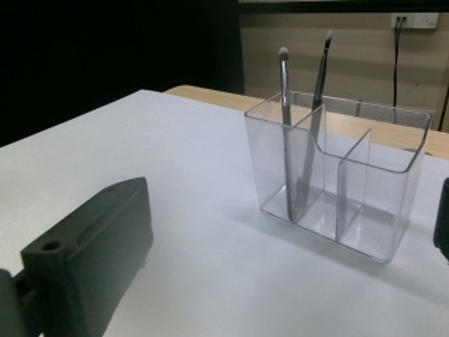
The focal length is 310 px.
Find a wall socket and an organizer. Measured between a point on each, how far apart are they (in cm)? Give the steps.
Wall socket: pixel (418, 20), depth ≈ 120.4 cm
Organizer: pixel (337, 161), depth ≈ 20.9 cm
Difference across the image ≈ 80.7 cm
Depth difference = 120.4 - 20.9 = 99.5 cm
Total distance = √(difference across the image² + depth difference²) = √(80.7² + 99.5²) = 128.1 cm
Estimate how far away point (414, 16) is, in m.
1.204
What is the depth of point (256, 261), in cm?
24.9
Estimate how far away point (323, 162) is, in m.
0.217
